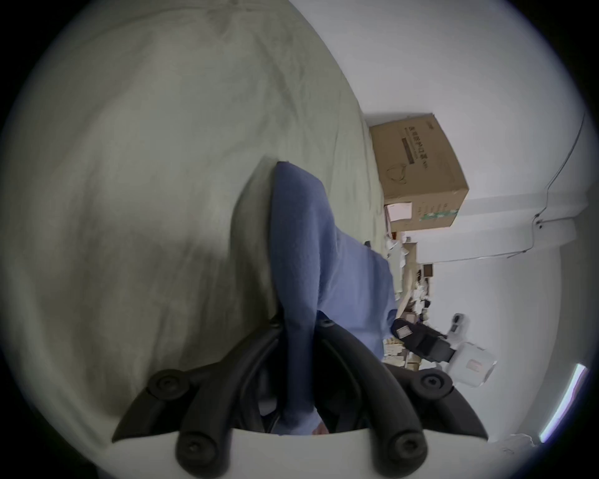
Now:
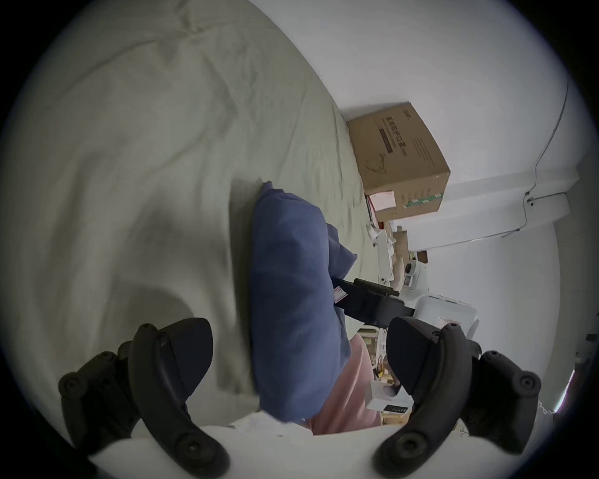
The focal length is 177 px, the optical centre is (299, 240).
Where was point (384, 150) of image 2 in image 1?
[405, 161]
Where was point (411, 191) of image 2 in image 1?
[428, 205]
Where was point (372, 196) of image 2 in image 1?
[390, 206]
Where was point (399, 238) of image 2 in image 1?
[410, 250]
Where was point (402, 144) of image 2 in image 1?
[423, 156]
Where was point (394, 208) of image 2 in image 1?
[409, 220]
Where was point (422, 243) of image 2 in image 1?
[430, 257]
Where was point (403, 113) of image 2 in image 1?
[427, 124]
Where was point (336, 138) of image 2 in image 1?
[364, 144]
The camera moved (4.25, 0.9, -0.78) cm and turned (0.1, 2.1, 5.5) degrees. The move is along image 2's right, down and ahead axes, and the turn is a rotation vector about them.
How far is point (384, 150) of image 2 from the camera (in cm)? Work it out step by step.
Same point in image 1: (405, 161)
Lens distortion: too large to triangulate
Depth ≈ 84.5 cm
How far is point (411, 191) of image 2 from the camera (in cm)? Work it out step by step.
Same point in image 1: (428, 205)
Lens distortion: too large to triangulate
Depth ≈ 83.5 cm
